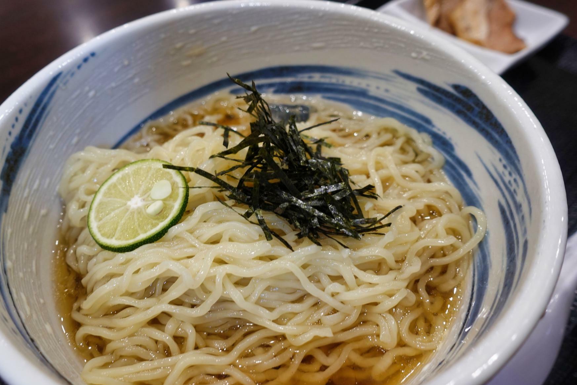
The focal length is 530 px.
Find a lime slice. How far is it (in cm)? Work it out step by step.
Pixel: (137, 205)
Edges: (92, 236), (181, 174)
Apparent size = sqrt((181 - 92)^2 + (236 - 174)^2) = 108 px
Physical size ≈ 3.7 cm
Distance from the camera = focal length * physical size / apparent size = 530 * 3.7 / 108 = 18.2 cm
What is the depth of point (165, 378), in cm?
16.4
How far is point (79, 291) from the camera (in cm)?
18.8
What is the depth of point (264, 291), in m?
0.176
